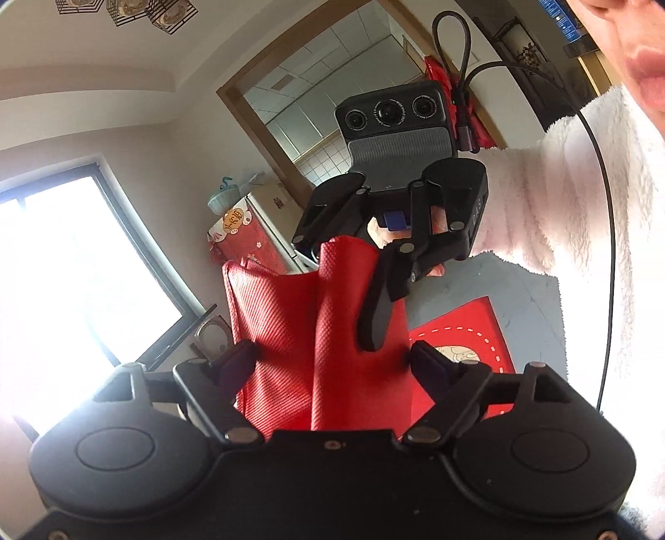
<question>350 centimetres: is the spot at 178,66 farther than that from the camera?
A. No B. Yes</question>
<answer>A.</answer>
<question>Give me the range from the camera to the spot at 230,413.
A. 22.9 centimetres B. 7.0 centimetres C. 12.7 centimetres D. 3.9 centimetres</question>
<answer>B.</answer>
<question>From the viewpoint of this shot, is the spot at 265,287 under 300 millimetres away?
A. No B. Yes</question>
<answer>B.</answer>
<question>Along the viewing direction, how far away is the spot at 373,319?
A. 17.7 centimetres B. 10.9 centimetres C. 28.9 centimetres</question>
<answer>B.</answer>
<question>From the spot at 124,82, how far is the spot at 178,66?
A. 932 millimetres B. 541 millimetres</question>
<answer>B.</answer>
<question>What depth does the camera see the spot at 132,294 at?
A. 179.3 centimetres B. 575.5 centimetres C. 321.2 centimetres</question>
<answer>A.</answer>
